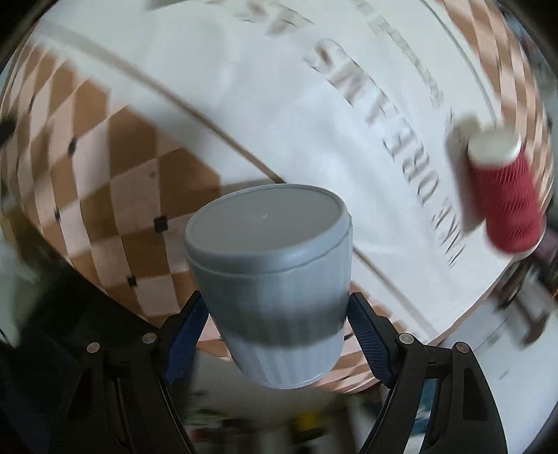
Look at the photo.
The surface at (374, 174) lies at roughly 0.175 metres from the camera.
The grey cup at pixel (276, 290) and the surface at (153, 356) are 0.058 metres apart.
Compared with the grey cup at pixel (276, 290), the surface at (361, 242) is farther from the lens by 0.129 metres.
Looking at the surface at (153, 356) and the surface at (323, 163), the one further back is the surface at (323, 163).
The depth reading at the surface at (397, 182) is 0.180 metres.
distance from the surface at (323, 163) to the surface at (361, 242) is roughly 0.091 metres
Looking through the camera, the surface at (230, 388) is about 1.523 metres away.
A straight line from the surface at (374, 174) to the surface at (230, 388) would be 1.993 metres long.
